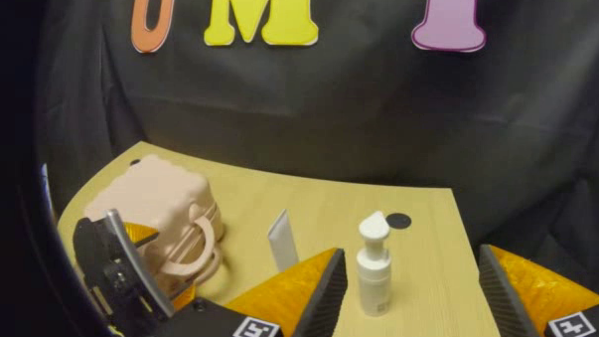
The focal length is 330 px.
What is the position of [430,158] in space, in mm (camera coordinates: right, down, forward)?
(316, -26, 743)

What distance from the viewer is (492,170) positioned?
71.5 centimetres

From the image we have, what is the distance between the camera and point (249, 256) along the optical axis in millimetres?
612

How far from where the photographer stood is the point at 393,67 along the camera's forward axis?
0.657 meters

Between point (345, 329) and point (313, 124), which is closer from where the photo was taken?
point (345, 329)

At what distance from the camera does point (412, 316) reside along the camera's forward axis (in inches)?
17.44

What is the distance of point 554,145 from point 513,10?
41.2cm

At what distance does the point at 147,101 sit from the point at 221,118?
26.2 cm

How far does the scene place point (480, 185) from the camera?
74.4 cm

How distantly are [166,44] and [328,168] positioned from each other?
587mm

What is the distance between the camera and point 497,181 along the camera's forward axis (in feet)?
2.380

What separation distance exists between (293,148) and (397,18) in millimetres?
433

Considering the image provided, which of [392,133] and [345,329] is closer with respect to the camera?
[345,329]

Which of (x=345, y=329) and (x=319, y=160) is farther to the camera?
(x=319, y=160)

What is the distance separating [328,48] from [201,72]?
0.350m

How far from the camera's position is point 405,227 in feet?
2.128

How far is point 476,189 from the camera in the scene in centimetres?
75.2

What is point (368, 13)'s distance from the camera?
617 millimetres

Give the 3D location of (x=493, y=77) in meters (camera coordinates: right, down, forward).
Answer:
(0.426, -0.234, 0.609)

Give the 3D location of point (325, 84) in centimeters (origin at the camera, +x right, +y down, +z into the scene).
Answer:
(5.4, -21.4, 72.0)

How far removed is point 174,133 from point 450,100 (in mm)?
755
